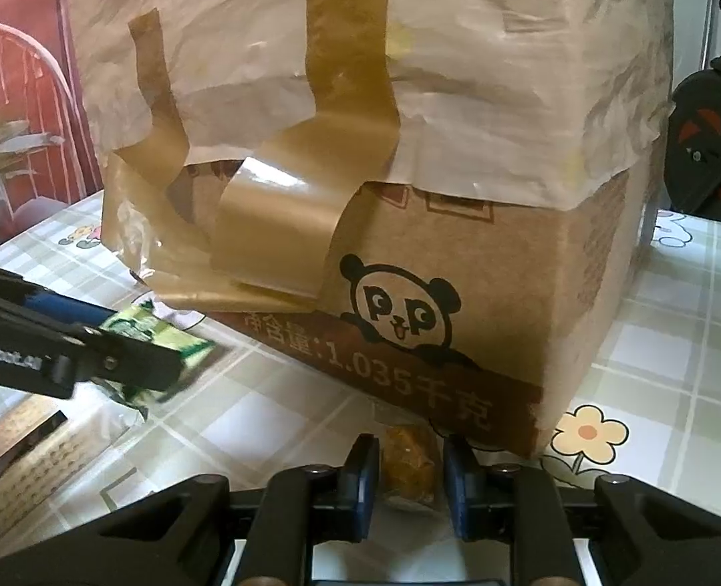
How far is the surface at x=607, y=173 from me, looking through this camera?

11.9 cm

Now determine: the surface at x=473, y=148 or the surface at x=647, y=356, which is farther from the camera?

the surface at x=647, y=356

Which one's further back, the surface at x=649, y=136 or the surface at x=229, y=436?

the surface at x=229, y=436

